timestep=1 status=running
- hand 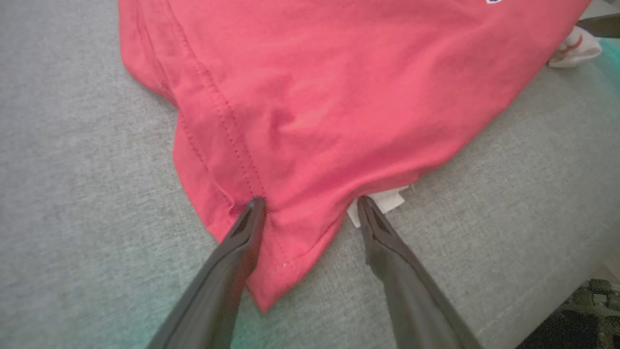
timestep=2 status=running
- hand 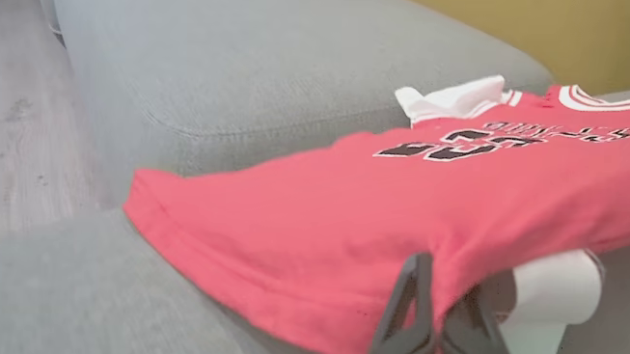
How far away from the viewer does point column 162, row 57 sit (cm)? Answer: 59.2
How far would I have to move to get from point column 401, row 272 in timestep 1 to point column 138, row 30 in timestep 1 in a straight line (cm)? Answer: 17.1
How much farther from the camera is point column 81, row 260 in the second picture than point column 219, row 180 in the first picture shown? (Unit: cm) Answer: 15.2
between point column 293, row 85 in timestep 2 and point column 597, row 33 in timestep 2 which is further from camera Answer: point column 597, row 33 in timestep 2
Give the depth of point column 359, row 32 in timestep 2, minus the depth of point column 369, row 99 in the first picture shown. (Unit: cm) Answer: 53.5
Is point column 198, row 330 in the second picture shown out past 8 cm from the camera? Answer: Yes
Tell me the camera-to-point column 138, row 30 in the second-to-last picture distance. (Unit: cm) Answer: 12.2
